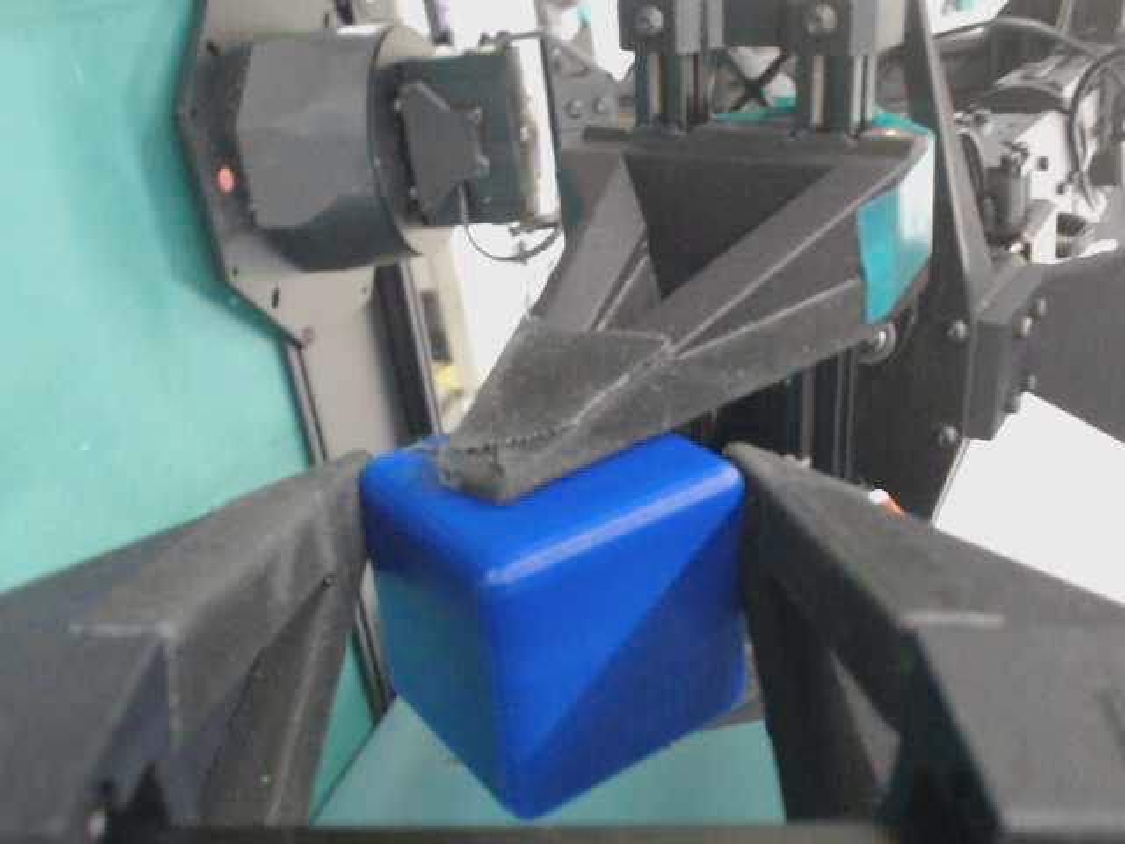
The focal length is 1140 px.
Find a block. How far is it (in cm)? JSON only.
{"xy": [565, 616], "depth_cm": 14.0}
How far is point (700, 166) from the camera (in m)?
0.195
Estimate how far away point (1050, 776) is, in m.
0.078
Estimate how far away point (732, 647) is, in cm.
15.7
